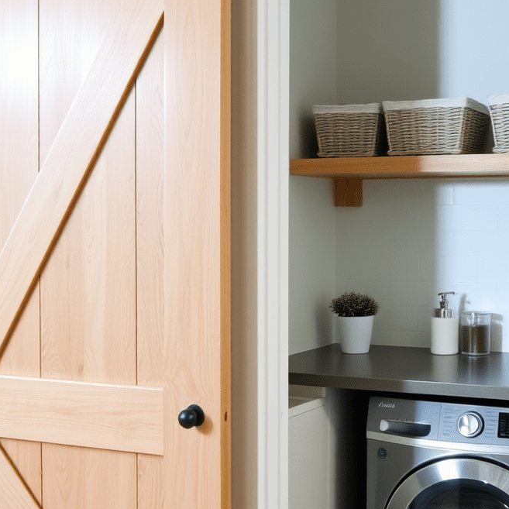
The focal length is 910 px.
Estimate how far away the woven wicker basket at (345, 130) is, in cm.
298.0
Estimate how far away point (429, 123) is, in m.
2.857
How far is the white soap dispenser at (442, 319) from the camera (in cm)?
311.5
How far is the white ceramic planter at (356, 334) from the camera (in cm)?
309.8
